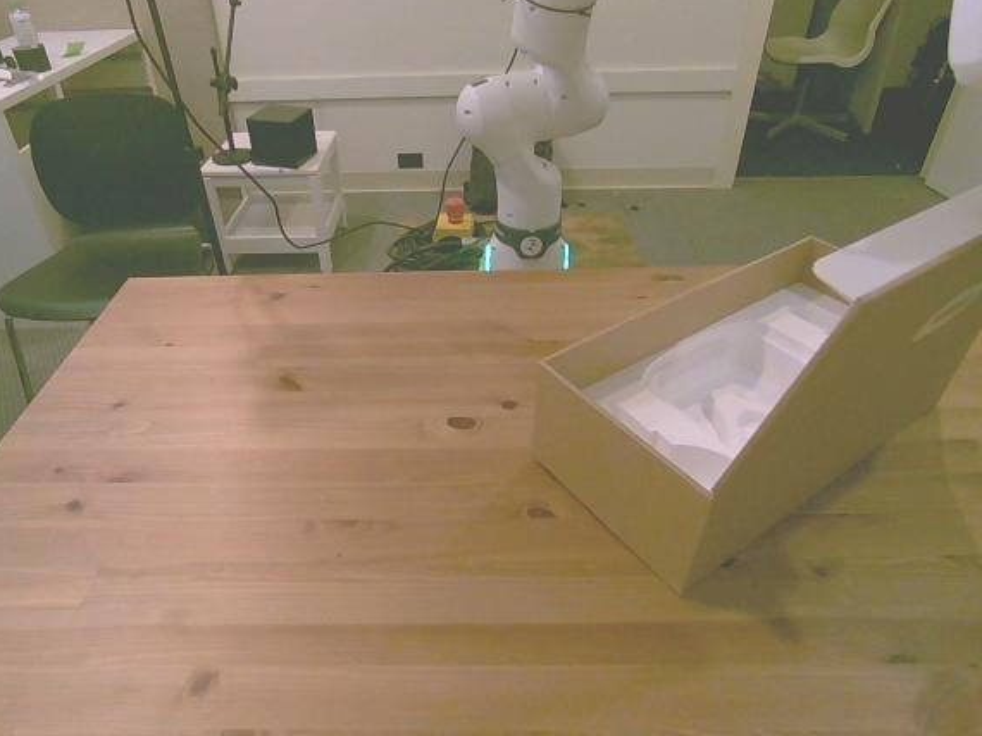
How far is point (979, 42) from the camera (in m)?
0.372
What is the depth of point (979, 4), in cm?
37.5
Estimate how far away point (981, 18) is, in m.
0.373
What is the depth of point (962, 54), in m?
0.380
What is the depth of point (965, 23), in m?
0.381
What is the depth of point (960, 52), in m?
0.381
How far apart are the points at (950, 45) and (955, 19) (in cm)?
1.5
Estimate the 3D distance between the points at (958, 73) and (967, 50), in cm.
1.2
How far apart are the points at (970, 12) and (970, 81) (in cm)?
3.7
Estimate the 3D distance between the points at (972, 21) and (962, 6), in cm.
1.4
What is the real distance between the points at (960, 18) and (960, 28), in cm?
0.6
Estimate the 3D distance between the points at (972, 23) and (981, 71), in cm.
2.8
